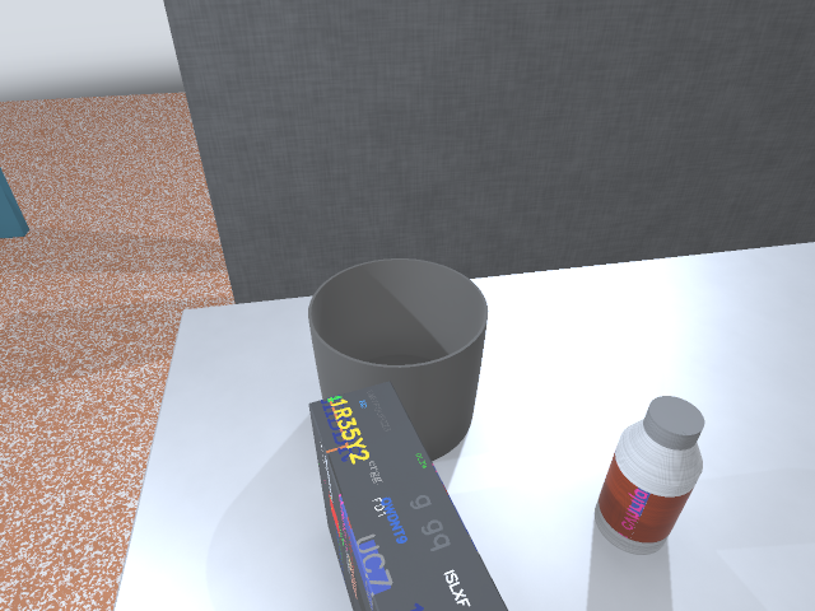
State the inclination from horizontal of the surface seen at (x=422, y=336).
88°
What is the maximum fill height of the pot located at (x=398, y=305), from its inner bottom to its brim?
10 centimetres
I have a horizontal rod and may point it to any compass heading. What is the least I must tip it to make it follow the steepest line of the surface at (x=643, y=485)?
89°
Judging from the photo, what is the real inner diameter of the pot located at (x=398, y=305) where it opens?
13 centimetres
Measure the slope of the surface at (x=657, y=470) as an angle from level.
63°
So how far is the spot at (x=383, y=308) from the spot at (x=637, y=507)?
25 centimetres
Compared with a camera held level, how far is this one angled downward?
37°
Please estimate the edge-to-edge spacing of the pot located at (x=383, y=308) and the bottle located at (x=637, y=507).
11 centimetres
